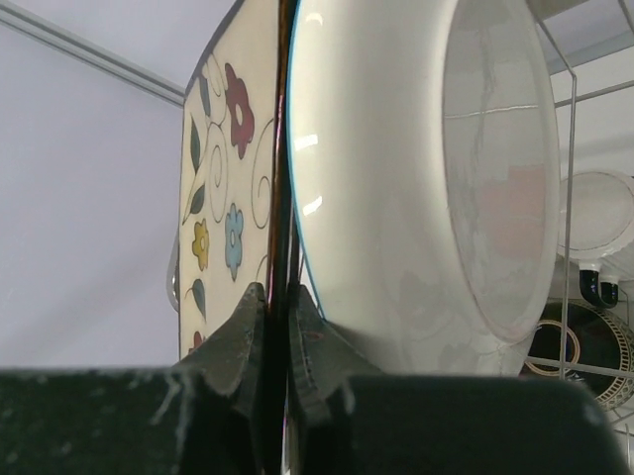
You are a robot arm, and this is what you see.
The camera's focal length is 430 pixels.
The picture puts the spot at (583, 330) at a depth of 42 centimetres.
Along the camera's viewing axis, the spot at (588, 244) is 39 centimetres out.
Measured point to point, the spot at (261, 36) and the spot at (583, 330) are 41 centimetres apart.
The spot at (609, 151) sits 55 centimetres from the camera.
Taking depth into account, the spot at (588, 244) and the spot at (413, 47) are 35 centimetres apart.
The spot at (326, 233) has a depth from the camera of 11 centimetres.
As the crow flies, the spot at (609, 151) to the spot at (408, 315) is 55 centimetres.
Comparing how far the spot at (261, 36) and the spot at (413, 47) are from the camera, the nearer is the spot at (413, 47).
